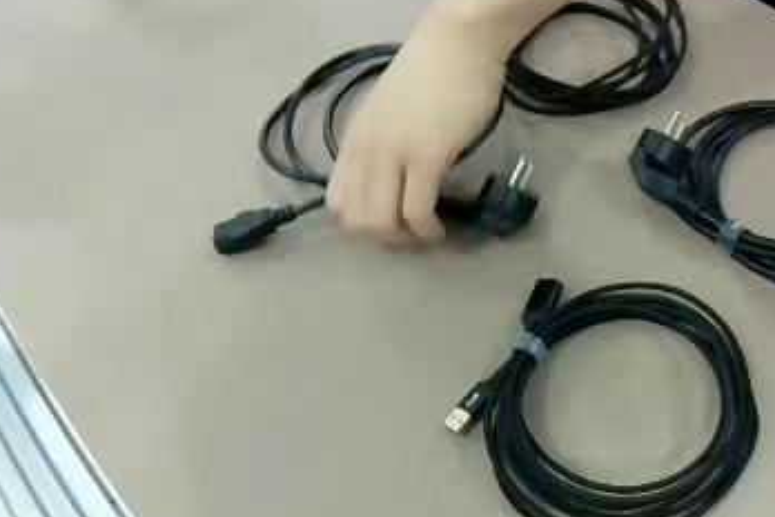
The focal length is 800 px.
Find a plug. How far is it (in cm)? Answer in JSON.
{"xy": [660, 161], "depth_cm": 48.8}
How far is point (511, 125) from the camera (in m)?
0.550
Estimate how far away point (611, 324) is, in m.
0.481
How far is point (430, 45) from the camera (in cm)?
44.5
